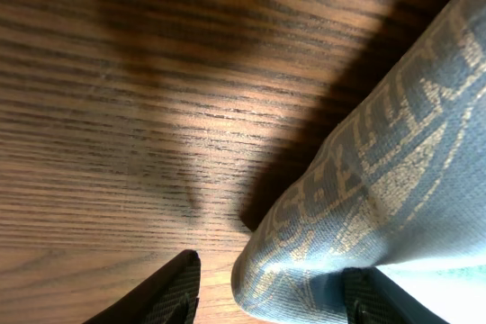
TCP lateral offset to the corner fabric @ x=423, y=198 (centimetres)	3.8 right
